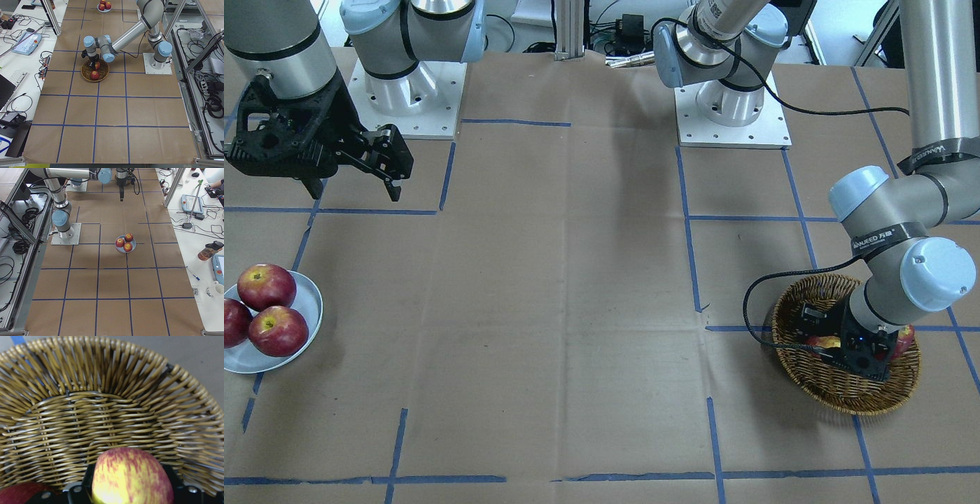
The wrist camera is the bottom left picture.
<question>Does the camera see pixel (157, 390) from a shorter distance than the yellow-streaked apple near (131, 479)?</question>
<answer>no</answer>
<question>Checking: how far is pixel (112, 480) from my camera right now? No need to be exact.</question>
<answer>Looks like 10 centimeters.</answer>
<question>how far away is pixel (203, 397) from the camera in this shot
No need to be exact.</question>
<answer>Depth: 12 centimeters.</answer>
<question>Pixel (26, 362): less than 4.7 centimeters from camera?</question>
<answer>no</answer>
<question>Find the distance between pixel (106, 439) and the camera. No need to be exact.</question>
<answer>About 16 centimeters.</answer>
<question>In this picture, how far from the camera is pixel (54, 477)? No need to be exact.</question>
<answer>About 17 centimeters.</answer>
